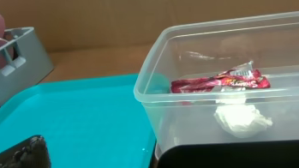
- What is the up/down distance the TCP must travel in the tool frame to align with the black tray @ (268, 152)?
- 13.8 centimeters down
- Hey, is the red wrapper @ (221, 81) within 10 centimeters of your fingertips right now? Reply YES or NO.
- NO
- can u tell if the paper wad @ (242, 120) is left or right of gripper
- right
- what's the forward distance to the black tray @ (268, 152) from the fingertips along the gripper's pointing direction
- 13.8 centimeters
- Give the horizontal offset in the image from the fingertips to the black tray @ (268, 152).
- 8.7 centimeters to the right
